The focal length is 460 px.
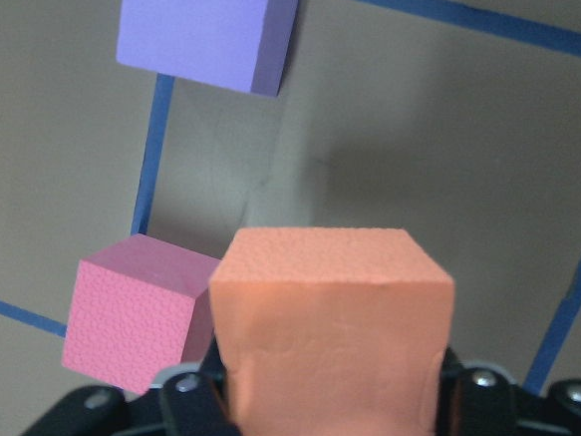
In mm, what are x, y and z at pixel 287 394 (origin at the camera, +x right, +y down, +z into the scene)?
(-1, 45, 118)

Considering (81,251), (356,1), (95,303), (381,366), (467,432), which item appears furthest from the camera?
(81,251)

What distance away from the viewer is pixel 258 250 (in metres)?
0.135

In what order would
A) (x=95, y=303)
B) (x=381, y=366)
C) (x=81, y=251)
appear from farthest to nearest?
(x=81, y=251) → (x=95, y=303) → (x=381, y=366)

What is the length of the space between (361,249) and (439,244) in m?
0.121

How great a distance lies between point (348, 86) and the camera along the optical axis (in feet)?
0.775

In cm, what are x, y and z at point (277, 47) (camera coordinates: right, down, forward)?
(-0.6, -7.6, 20.8)

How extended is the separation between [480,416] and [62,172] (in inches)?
10.22

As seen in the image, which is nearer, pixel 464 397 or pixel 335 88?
pixel 464 397

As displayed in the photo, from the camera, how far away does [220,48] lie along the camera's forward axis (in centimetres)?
17.7

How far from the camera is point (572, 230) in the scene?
23.0 cm

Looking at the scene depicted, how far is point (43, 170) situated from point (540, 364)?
0.985 feet

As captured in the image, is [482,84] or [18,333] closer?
[482,84]

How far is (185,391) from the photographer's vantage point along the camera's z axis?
4.06 inches

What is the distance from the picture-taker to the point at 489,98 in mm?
226

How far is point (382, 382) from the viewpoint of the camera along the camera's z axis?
11.7cm

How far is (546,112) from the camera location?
0.222 m

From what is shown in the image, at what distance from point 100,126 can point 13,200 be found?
0.075 metres

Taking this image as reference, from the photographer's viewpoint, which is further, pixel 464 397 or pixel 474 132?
pixel 474 132

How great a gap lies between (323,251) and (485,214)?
0.448 feet

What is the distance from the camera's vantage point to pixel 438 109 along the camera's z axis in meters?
0.231

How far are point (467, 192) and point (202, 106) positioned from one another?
5.71 inches

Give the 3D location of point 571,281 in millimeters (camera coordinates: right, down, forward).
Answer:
(142, 32, 234)
